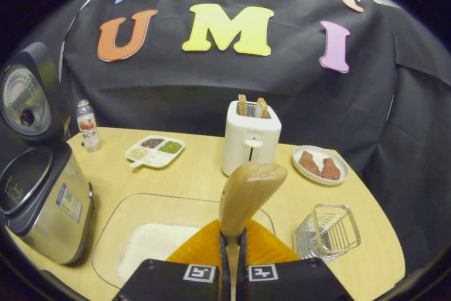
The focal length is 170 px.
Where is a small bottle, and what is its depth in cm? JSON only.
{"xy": [91, 133], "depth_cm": 37.5}
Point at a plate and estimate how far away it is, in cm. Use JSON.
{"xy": [320, 153], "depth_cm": 54.0}
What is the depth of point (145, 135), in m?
0.55
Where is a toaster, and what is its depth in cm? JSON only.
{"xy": [251, 132], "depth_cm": 34.1}
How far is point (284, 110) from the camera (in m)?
0.69
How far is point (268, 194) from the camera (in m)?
0.09
